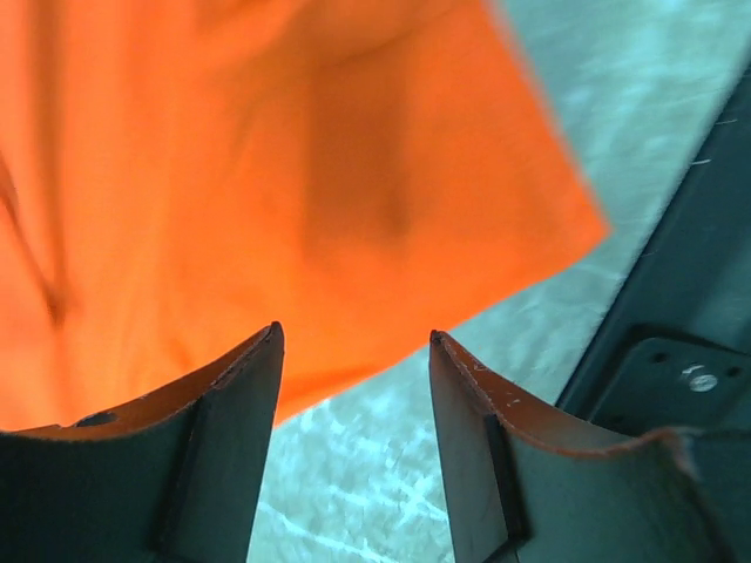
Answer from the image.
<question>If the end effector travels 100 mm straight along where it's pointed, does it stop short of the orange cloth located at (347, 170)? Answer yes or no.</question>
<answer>No</answer>
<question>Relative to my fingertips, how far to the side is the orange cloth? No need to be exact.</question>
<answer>5 mm left</answer>
